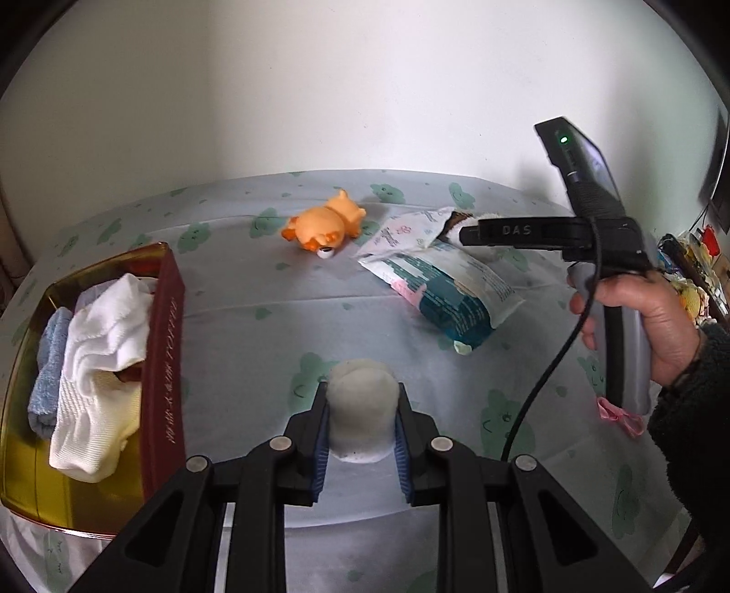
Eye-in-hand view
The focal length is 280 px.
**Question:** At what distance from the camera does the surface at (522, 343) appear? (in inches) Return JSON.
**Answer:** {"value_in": 8}

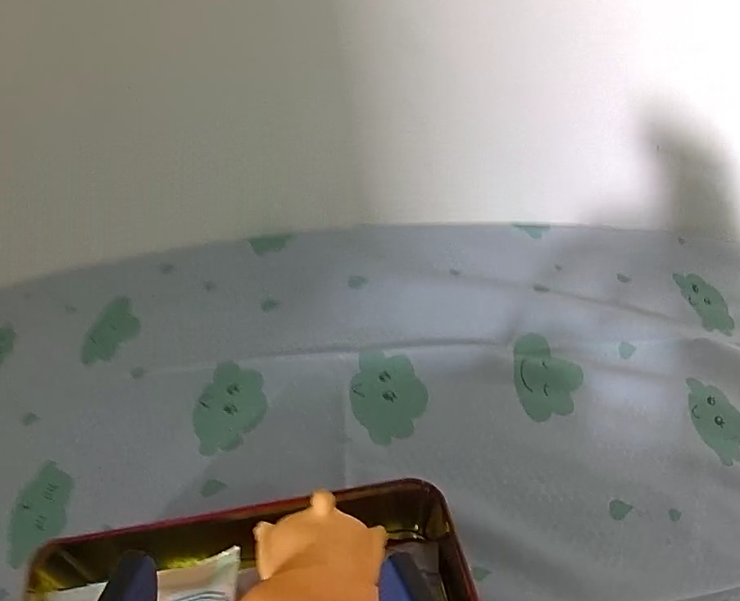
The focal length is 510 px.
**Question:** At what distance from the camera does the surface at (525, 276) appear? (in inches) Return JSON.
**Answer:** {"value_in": 14}

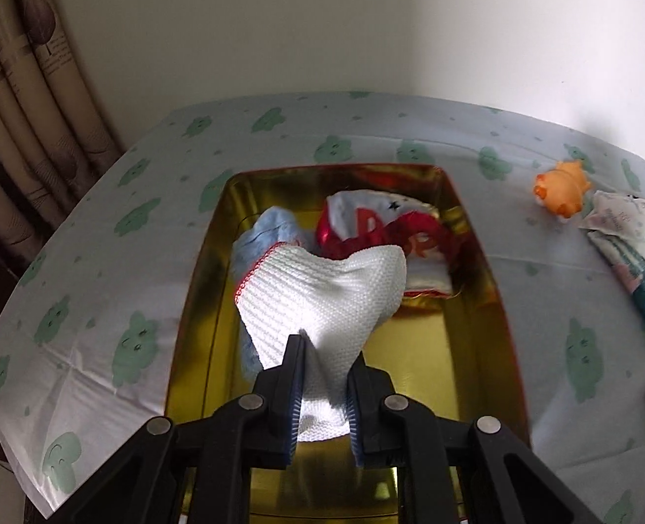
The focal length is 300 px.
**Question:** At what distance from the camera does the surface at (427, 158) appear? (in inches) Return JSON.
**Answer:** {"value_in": 12}

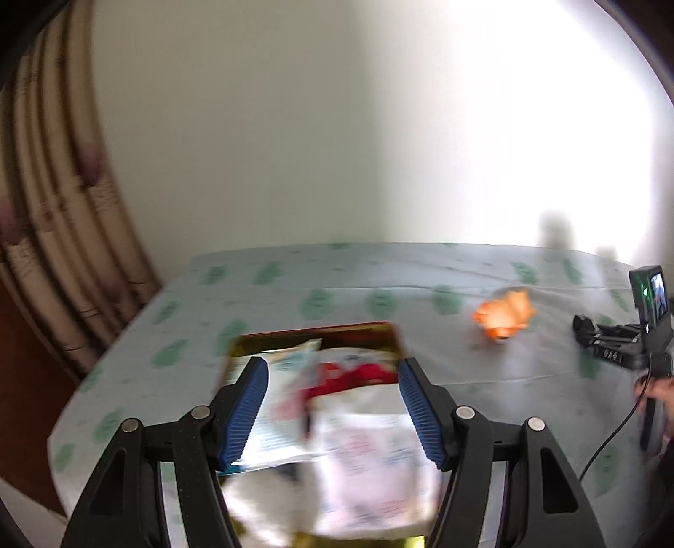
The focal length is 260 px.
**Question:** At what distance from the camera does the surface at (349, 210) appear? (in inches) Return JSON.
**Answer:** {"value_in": 18}

